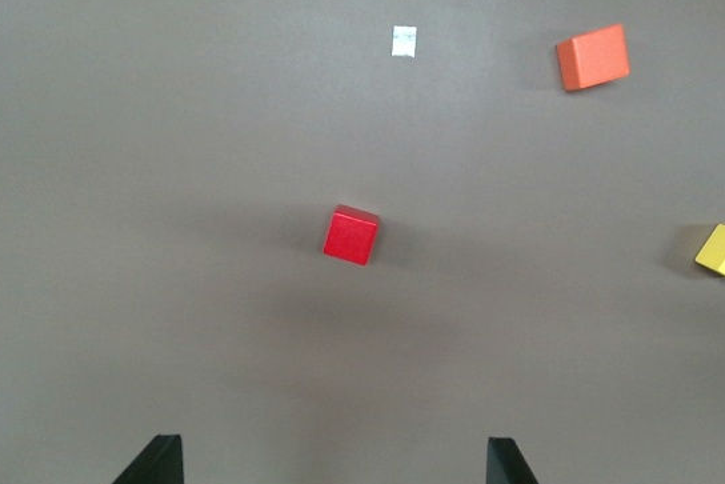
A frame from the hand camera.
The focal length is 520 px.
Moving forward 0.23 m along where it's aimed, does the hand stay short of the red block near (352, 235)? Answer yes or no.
Yes
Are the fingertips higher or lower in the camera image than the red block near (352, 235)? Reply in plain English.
The fingertips are lower in the camera image.
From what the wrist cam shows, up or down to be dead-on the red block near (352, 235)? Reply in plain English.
To aim directly at the red block near (352, 235), the end effector must shift, in its own camera frame, up.
